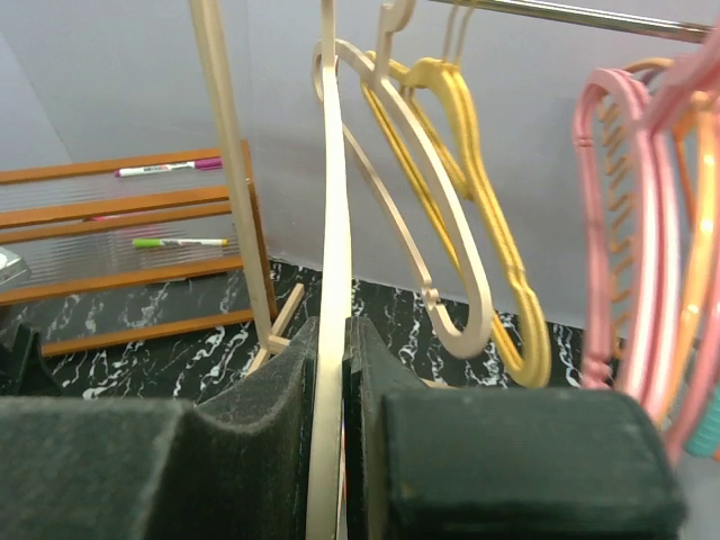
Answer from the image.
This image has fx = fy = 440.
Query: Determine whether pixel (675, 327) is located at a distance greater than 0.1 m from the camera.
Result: Yes
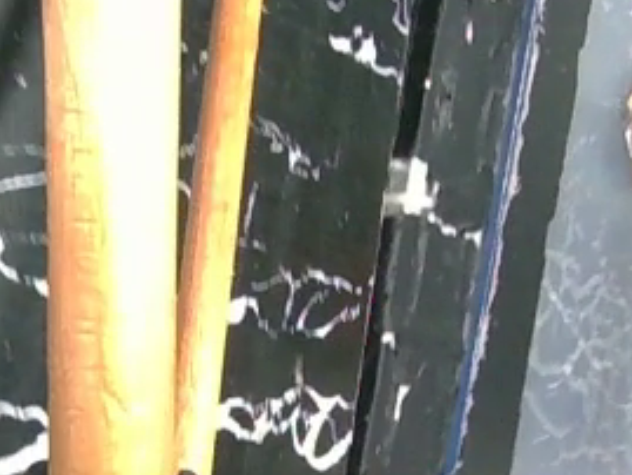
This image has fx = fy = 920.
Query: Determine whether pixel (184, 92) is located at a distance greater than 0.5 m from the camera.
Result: No
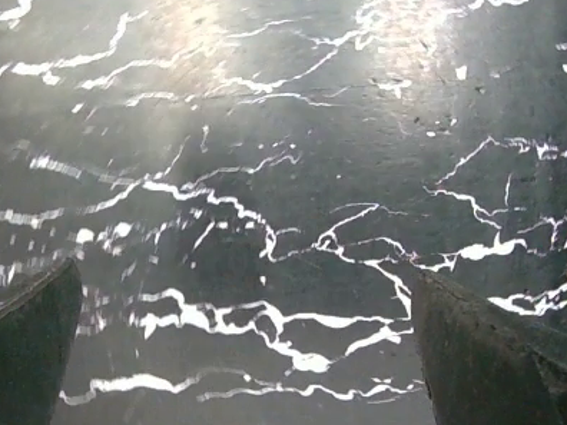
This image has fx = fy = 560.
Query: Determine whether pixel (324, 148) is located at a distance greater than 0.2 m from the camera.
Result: Yes
